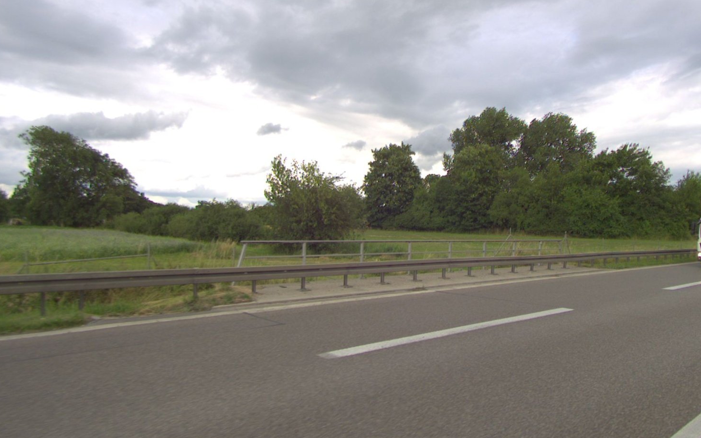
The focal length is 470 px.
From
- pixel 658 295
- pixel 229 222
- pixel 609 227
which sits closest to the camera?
pixel 658 295

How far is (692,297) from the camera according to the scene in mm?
11121

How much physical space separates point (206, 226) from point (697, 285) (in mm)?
51233

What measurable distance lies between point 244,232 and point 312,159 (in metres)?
18.6

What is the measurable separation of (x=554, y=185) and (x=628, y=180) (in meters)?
10.6

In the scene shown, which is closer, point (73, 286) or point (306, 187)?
point (73, 286)

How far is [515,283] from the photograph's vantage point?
46.0 feet

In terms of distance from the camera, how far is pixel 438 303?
10053mm

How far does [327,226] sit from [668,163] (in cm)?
5795

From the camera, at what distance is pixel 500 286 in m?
13.3

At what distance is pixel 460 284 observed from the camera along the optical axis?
1389 cm

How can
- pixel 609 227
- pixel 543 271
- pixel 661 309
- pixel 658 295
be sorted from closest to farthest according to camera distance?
pixel 661 309 → pixel 658 295 → pixel 543 271 → pixel 609 227

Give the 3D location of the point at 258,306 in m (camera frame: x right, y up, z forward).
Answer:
(-1.88, -1.72, 9.64)

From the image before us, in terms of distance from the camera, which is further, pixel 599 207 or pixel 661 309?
pixel 599 207

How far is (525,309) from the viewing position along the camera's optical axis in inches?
360

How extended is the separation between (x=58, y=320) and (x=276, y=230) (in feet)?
109

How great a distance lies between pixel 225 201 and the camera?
6017 centimetres

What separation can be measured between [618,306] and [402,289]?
506cm

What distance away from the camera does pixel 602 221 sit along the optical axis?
6955 cm

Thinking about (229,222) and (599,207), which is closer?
(229,222)

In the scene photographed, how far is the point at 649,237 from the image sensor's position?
66.0m

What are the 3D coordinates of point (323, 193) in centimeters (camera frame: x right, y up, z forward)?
(-226, 204, 3984)

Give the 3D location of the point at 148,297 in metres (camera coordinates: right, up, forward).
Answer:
(-5.10, -1.92, 12.10)
